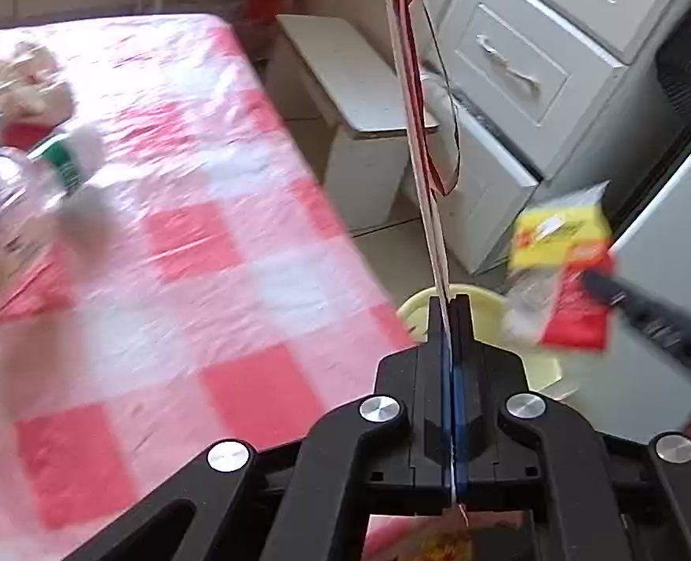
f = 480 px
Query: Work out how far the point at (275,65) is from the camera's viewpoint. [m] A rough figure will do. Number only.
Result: 0.91
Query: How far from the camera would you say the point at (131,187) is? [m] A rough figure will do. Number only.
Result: 0.30
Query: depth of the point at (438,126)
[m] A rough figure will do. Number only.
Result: 0.77
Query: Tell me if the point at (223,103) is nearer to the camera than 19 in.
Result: yep
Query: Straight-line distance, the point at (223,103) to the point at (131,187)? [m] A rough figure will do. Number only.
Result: 0.12
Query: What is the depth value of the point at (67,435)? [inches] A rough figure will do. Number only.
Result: 8
